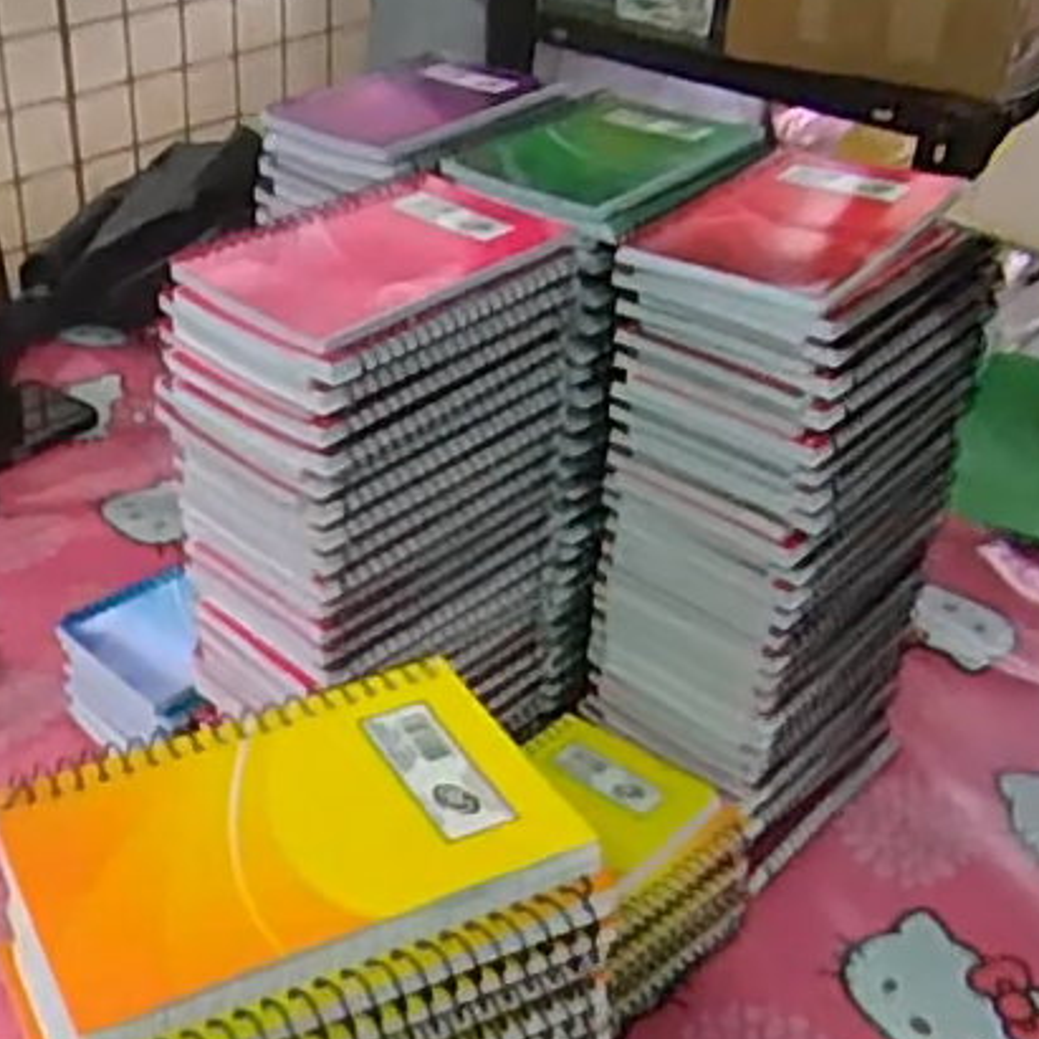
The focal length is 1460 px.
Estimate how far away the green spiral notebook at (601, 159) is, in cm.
63.5
